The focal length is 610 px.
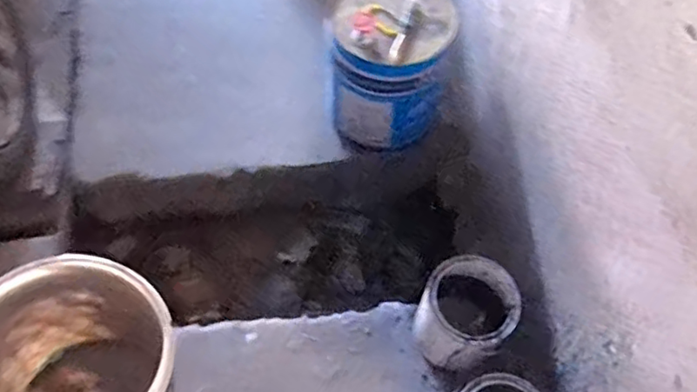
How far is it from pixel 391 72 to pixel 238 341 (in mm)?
648

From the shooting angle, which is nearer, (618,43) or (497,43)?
(618,43)

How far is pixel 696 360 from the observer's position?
74.2 centimetres

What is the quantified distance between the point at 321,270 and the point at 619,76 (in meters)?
0.997

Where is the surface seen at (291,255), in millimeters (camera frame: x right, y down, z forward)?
(-153, 162, 1648)

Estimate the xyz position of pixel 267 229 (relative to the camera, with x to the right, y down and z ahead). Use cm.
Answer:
(-21.6, 8.8, 163.1)

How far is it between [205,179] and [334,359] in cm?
61.7

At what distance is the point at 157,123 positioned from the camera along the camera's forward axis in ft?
5.301

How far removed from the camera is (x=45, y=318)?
336 millimetres

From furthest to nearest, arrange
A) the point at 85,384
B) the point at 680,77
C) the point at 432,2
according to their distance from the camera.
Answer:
1. the point at 432,2
2. the point at 680,77
3. the point at 85,384

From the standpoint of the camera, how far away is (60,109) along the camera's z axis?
1.639 metres

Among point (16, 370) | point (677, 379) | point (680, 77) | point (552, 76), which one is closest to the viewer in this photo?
point (16, 370)

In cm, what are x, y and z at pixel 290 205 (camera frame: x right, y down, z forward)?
(-15.6, 2.6, 163.4)

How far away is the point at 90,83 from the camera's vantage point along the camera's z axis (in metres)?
1.688

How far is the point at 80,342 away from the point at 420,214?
4.314 feet

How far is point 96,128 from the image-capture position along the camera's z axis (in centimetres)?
162.1

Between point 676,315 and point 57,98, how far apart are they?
1.544 metres

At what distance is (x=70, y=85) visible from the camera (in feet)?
5.510

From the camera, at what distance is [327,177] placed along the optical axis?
162.9cm

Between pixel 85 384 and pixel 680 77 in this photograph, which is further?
pixel 680 77

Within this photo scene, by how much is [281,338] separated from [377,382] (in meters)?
0.222

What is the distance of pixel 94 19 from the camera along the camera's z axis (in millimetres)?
1798

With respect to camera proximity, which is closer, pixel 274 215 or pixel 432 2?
pixel 432 2
